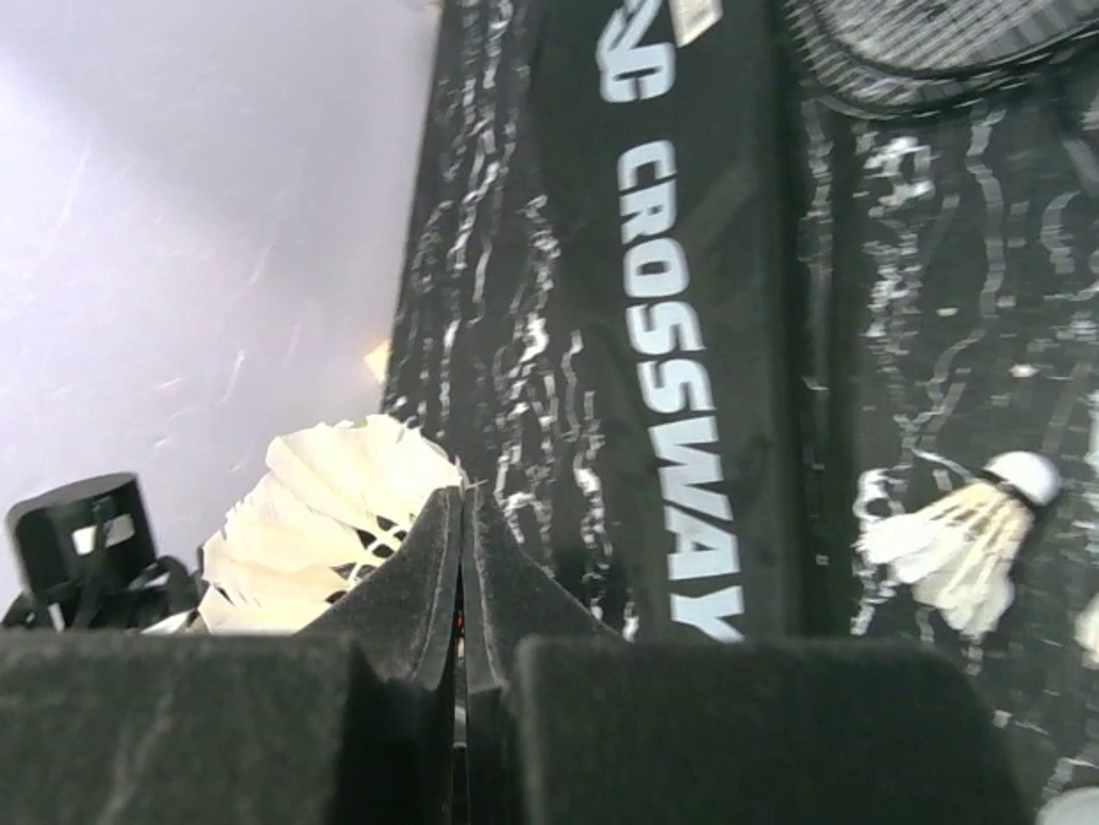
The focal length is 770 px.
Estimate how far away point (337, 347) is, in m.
0.879
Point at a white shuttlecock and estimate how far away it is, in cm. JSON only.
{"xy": [942, 546], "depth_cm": 38.5}
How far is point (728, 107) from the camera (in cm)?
51.4
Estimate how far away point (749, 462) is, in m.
0.471
